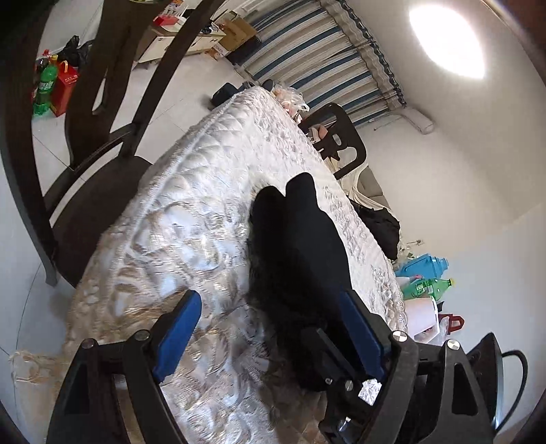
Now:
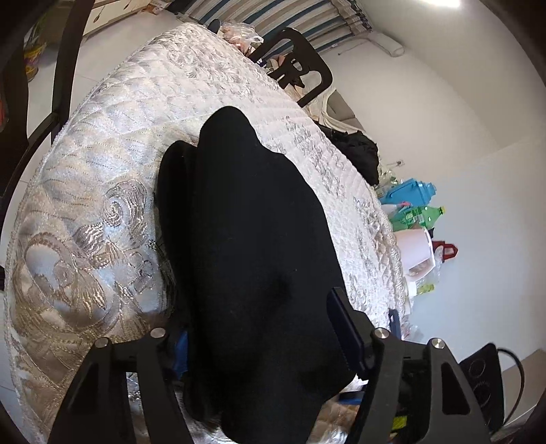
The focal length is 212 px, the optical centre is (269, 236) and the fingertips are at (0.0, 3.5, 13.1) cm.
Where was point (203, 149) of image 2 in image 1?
[290, 197]
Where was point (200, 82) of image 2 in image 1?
[272, 146]
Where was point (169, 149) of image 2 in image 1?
[263, 190]
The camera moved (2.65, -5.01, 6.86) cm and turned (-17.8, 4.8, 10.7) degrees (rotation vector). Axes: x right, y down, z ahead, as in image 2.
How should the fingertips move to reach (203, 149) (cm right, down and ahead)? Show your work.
In image 1: (290, 197)
Lens distortion: too large to triangulate
Estimated depth ≈ 11.5 cm
Right of the camera ≈ -4.0 cm
Down from the camera ≈ -5.2 cm
Offset = (right, down, depth) − fingertips = (-4.0, -5.2, 11.5) − (0.0, 3.5, 13.1) = (-4.0, -8.7, -1.6) cm
Between the fingers? no
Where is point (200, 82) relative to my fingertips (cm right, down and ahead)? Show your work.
In image 1: (272, 146)
Lens distortion: too large to triangulate
Estimated depth ≈ 19.2 cm
Right of the camera ≈ -8.2 cm
Down from the camera ≈ -18.3 cm
Offset = (right, down, depth) − fingertips = (-8.2, -18.3, 19.2) − (0.0, 3.5, 13.1) = (-8.2, -21.8, 6.1) cm
Between the fingers? no
